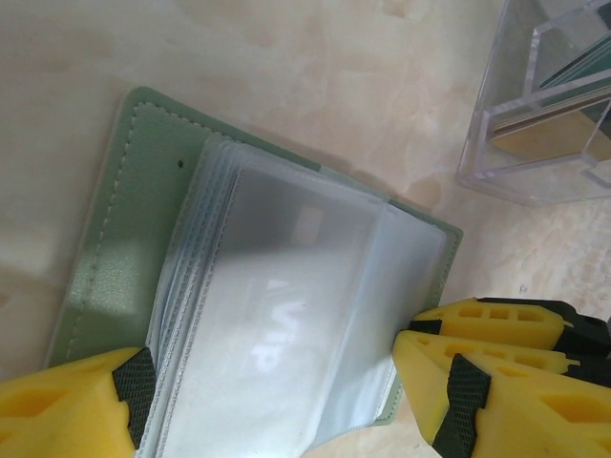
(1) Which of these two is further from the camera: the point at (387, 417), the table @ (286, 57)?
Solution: The point at (387, 417) lies farther out.
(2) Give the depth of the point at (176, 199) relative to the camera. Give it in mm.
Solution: Approximately 97 millimeters.
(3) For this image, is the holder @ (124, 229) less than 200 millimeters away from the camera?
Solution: yes
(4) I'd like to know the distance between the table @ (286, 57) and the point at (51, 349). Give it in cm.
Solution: Straight line: 9.8 centimeters.
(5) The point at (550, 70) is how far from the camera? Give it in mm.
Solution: It's about 156 millimeters away.
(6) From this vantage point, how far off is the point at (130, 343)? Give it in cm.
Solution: Depth: 9.8 centimeters.
